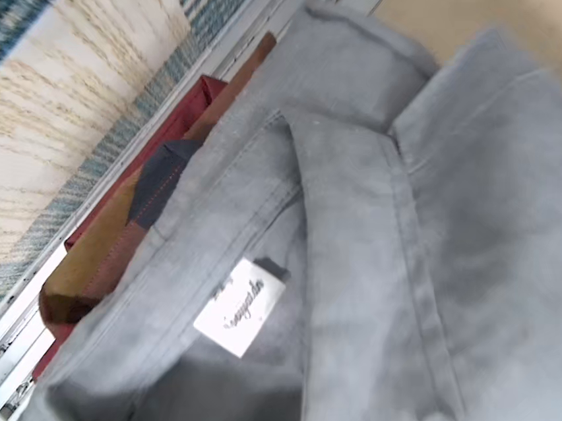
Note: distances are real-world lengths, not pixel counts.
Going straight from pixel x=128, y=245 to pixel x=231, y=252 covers 2.7 inches.
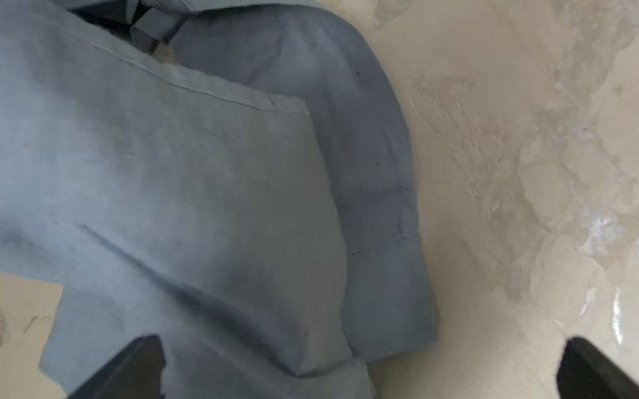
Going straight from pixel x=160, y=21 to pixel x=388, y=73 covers 7.5 inches.
